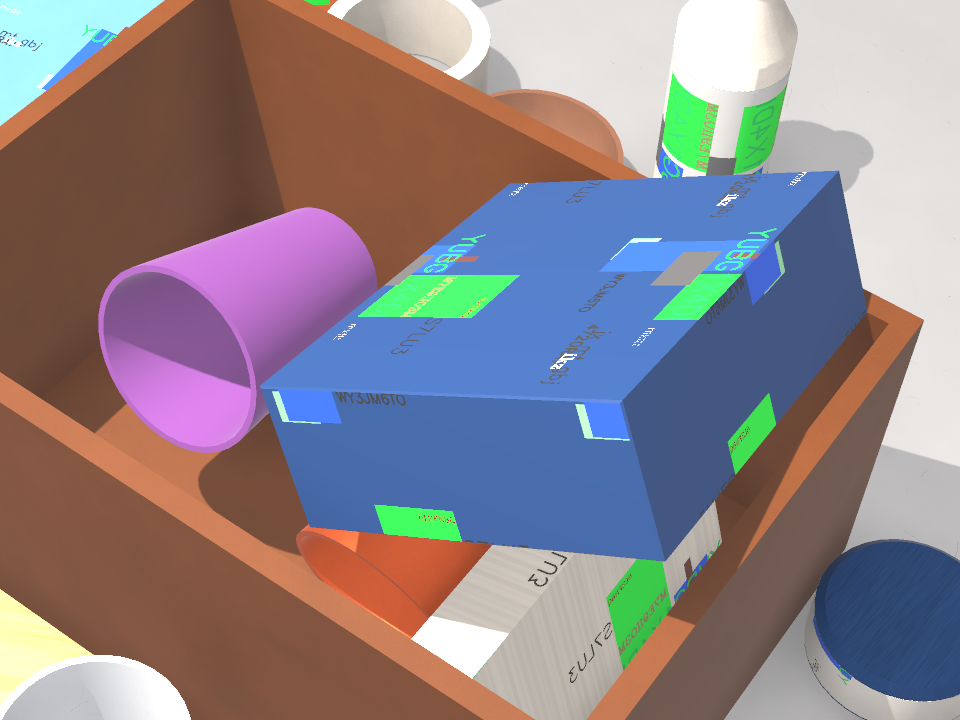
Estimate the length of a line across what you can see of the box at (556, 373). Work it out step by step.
Actual span ~ 22.2 cm
Opposite edges: (260, 385), (825, 363)
Span in pixels = sqrt((825 - 260)**2 + (385 - 363)**2) = 565 px
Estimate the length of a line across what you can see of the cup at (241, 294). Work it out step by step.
Actual span ~ 12.6 cm
Opposite edges: (130, 406), (325, 211)
Span in pixels = sqrt((325 - 130)**2 + (406 - 211)**2) = 276 px
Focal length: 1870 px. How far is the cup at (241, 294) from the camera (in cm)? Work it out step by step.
Distance = focal length * actual span / span in pixels = 1870 * 12.6 / 276 = 85.4 cm
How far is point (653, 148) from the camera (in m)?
1.08
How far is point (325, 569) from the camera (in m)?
0.84
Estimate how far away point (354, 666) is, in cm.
68.4
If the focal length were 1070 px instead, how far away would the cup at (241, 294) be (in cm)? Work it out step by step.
Distance = focal length * actual span / span in pixels = 1070 * 12.6 / 276 = 48.8 cm
